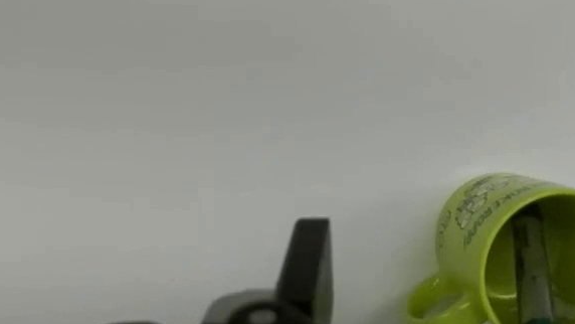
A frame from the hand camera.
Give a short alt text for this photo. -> Lime-green mug near a dark gripper
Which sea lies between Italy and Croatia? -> The Adriatic Sea lies between Italy and Croatia.
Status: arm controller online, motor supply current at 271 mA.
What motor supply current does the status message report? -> The motor supply current is reported as 271 mA.
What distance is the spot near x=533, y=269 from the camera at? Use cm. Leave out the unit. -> 37.1
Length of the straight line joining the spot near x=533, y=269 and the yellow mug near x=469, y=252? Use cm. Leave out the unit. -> 3.6
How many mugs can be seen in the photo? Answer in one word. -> One
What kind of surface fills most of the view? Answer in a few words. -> A plain, pale grey surface
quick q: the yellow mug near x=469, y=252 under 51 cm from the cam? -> Yes.
